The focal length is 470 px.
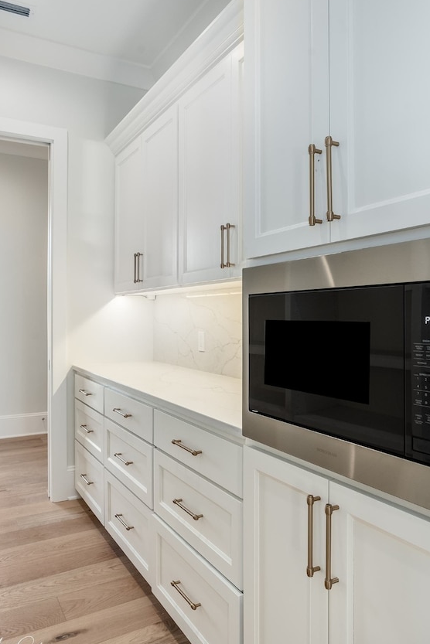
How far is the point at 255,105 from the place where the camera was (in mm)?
1328

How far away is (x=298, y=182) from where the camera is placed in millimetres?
1173

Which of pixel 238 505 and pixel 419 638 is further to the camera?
pixel 238 505

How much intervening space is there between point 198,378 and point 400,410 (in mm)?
1621

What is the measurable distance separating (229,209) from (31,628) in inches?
69.9

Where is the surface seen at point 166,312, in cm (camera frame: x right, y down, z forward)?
(-33, -6, 322)

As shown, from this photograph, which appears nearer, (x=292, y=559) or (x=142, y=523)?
(x=292, y=559)

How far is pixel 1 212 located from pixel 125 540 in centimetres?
353

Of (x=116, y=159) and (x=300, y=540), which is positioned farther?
(x=116, y=159)

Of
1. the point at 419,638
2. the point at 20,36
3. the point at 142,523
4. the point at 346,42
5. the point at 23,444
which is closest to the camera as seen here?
the point at 419,638

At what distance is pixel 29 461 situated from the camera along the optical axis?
3876mm

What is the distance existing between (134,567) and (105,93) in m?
2.89

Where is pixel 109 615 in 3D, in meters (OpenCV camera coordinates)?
(-0.42, 1.16, 1.90)

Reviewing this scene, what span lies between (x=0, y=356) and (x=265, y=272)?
399cm

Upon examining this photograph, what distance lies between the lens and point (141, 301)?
334cm

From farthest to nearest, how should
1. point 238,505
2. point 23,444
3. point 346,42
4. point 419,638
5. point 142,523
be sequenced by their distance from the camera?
1. point 23,444
2. point 142,523
3. point 238,505
4. point 346,42
5. point 419,638

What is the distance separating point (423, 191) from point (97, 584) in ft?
6.88

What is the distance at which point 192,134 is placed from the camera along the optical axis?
2107mm

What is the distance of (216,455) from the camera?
58.2 inches

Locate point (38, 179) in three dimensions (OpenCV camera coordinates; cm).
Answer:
(-178, -143, 469)

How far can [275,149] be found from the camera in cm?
125

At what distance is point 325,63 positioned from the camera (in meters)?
1.08

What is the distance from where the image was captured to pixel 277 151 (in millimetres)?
1246
